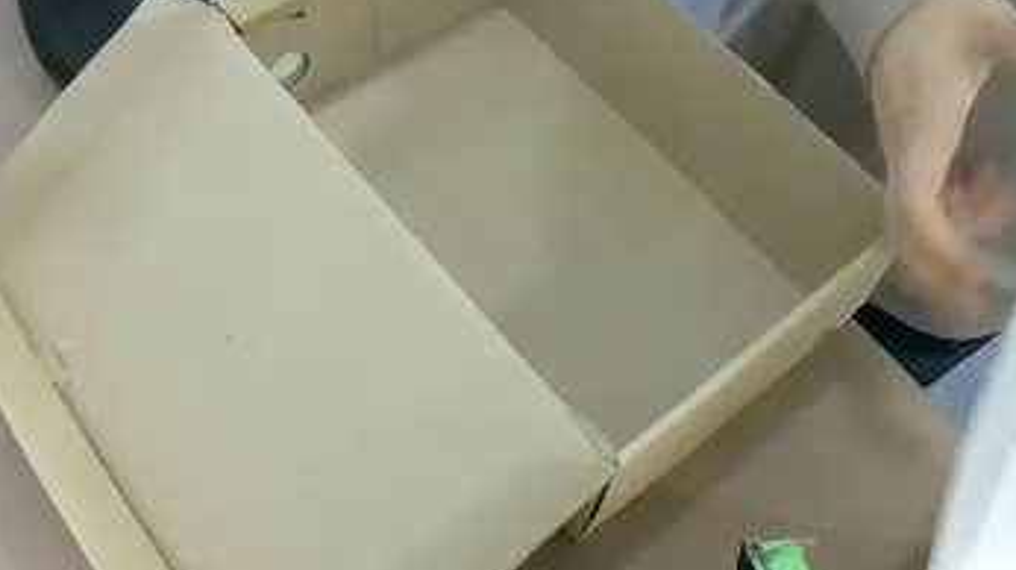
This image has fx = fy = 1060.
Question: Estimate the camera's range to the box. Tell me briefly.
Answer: 47.4 centimeters, roughly.

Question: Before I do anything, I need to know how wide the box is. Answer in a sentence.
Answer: I'd say 42.2 centimeters.

